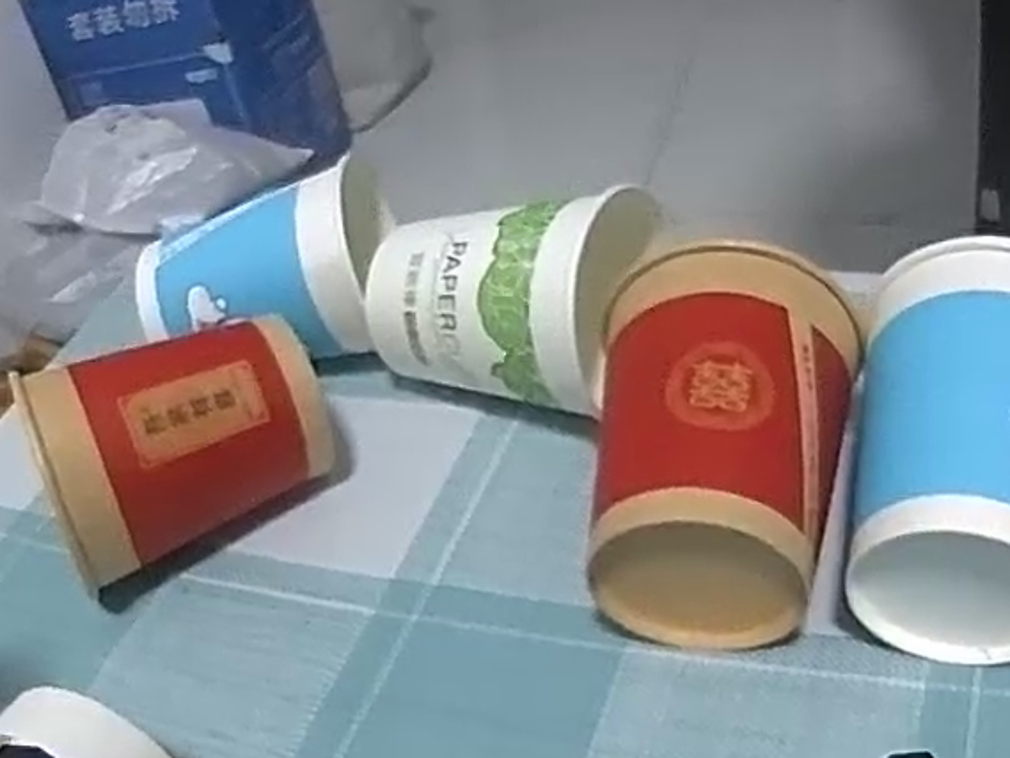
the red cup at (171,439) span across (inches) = 2
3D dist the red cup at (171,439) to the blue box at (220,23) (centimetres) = 105
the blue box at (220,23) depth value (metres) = 1.19
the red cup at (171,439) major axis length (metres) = 0.08
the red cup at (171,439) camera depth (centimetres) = 28
